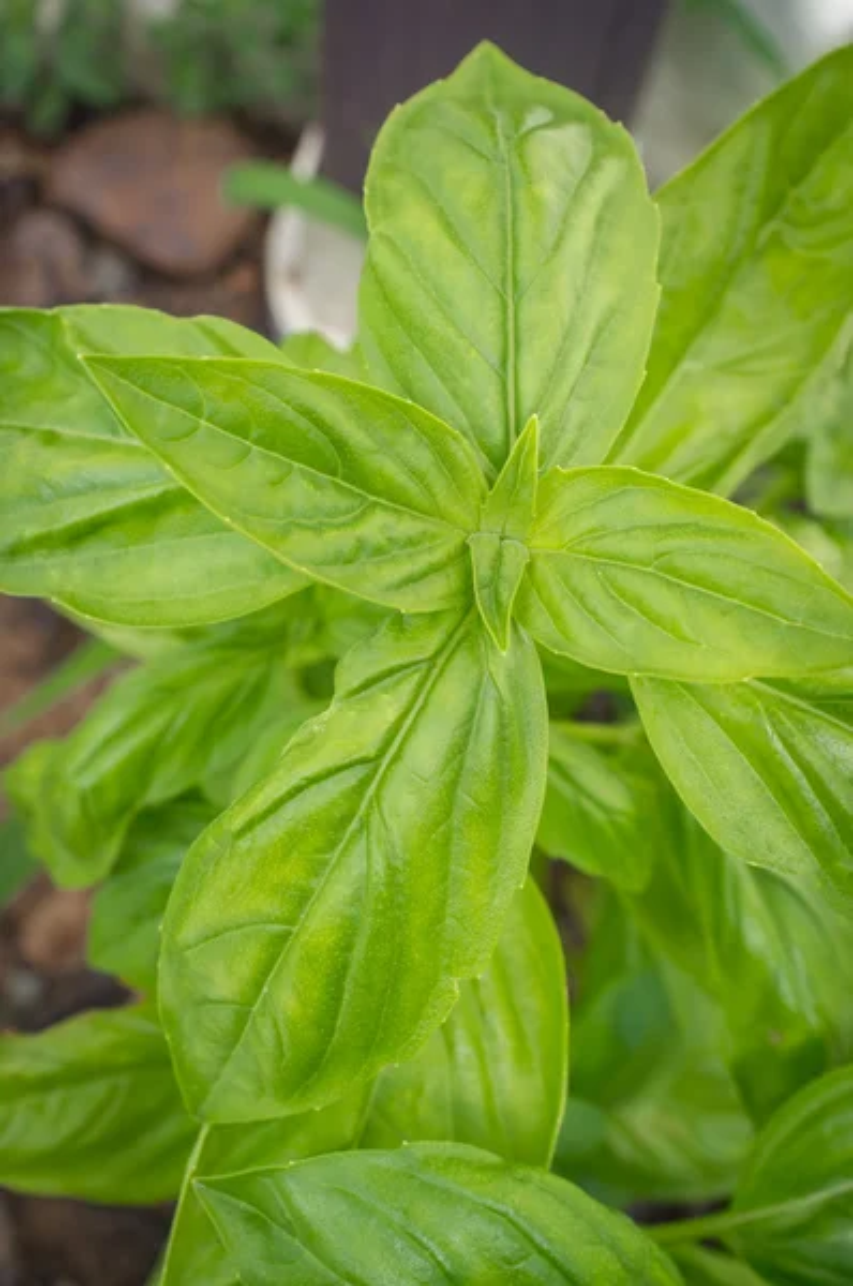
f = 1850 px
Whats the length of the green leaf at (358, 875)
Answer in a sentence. I make the green leaf at (358, 875) about 0.078 m.
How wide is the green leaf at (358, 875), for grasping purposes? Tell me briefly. Looks like 0.040 m.
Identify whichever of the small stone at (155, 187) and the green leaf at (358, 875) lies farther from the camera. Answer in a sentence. I'd go with the small stone.
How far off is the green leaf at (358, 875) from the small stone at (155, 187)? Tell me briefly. About 0.370 m apart.
